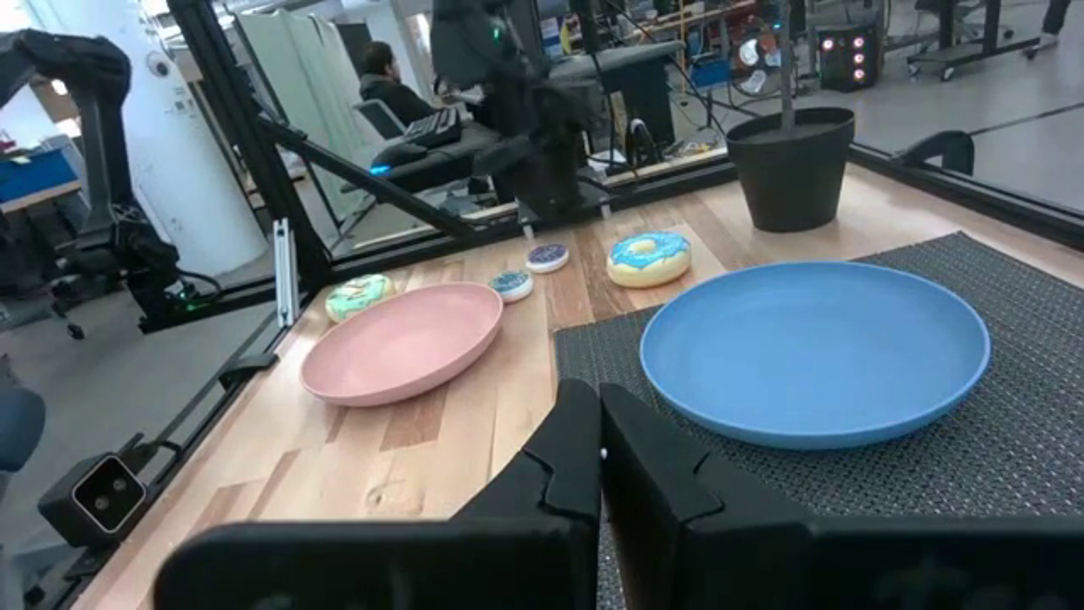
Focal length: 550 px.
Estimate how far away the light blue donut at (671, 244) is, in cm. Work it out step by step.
Real size ≈ 7.2 cm
Edge pixels: (614, 261), (682, 235)
Size in the image = √((682 − 614)² + (261 − 235)²) = 73 px
Distance = focal length × real size / size in the image = 550 × 7.2 / 73 = 54.2 cm
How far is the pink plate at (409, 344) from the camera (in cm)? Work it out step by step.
Real size ≈ 18.6 cm
Edge pixels: (306, 388), (502, 304)
Size in the image = √((502 − 306)² + (388 − 304)²) = 213 px
Distance = focal length × real size / size in the image = 550 × 18.6 / 213 = 48.0 cm
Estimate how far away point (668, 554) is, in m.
0.064
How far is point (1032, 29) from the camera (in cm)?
376.0
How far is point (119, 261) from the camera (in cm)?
74.0
